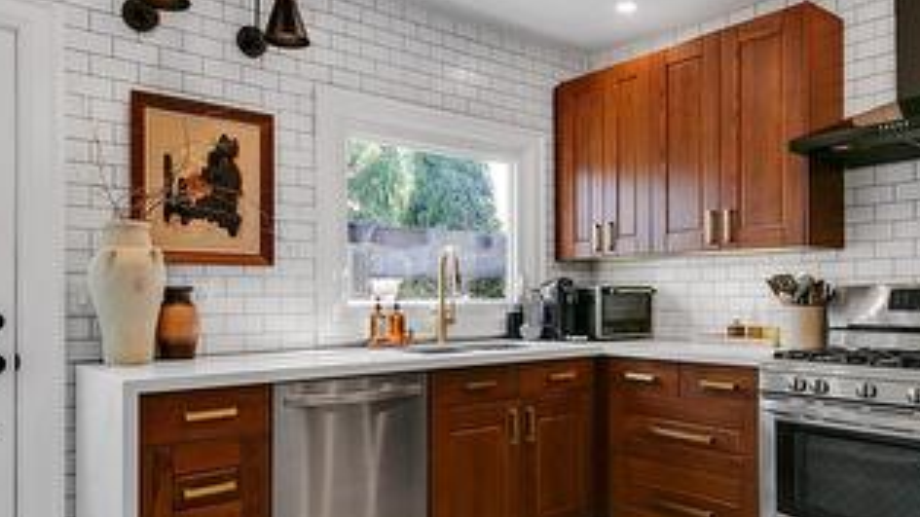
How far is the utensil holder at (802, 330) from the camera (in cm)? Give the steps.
Opposite edges: (778, 326), (827, 326)
Physical size ≈ 22.1 cm
Size in pixels = 827 - 778 = 49 px
Focal length ≈ 710 px
Distance from the camera = focal length * physical size / size in pixels = 710 * 22.1 / 49 = 320.2 cm
